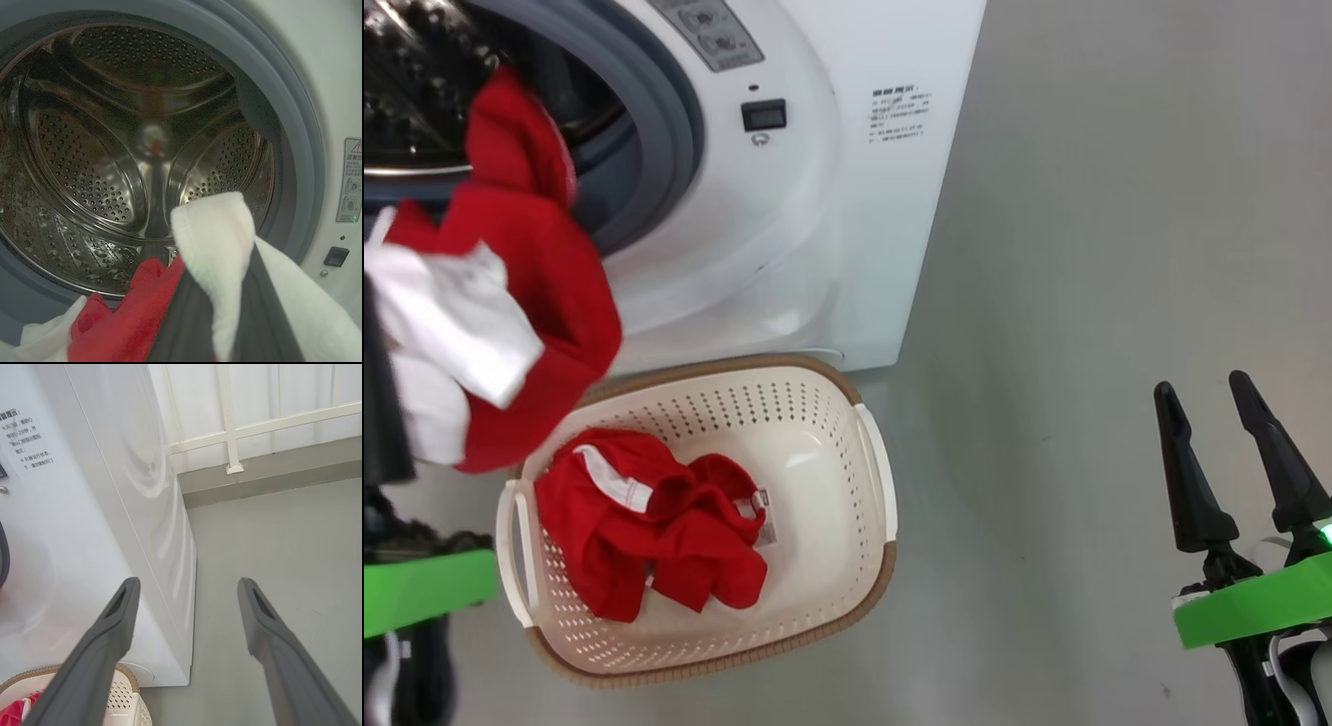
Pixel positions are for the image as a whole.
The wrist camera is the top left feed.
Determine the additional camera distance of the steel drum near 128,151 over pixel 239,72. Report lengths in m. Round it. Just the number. 0.38
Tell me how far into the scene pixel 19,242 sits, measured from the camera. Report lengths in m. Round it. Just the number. 0.29
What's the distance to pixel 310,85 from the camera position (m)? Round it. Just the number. 0.16
